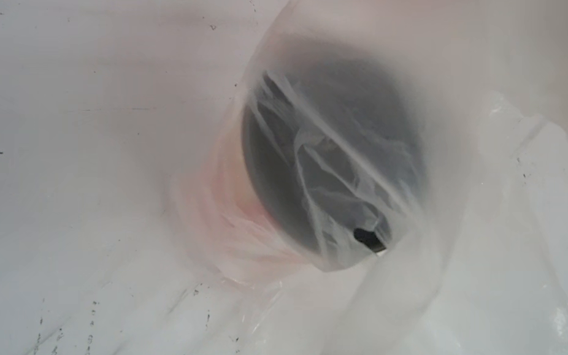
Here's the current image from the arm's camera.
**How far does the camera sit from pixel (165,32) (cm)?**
34 cm

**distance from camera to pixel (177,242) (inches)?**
12 in

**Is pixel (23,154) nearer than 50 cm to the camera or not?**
Yes

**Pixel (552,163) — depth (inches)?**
20 in

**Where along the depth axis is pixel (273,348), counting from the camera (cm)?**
31 cm

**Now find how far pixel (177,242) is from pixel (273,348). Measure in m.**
0.10 m

